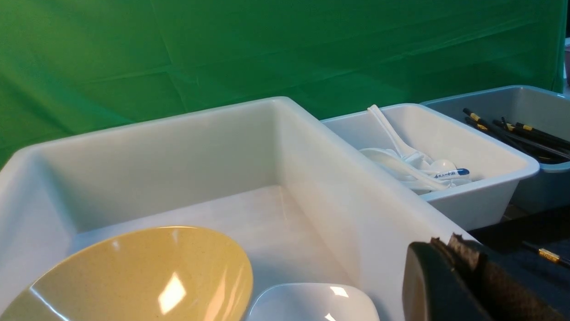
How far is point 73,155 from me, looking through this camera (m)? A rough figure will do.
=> approx. 0.59 metres
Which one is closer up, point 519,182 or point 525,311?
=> point 525,311
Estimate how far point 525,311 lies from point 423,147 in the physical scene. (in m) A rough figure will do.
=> approx. 0.63 metres
